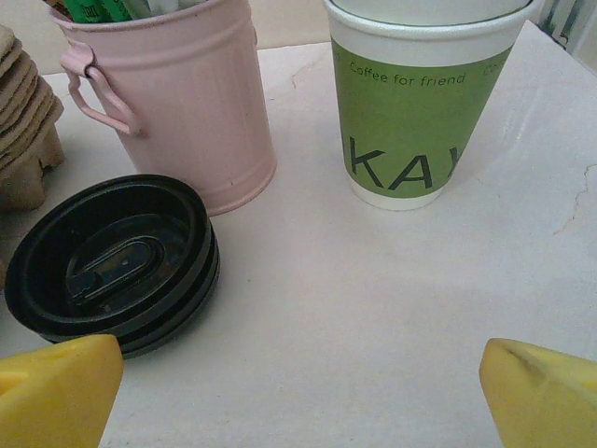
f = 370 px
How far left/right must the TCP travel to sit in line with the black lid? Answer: Left: 8.9 cm
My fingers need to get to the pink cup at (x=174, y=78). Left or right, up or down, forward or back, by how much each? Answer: Left: 5.7 cm / up: 5.7 cm / forward: 10.4 cm
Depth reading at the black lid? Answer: 18.0 cm
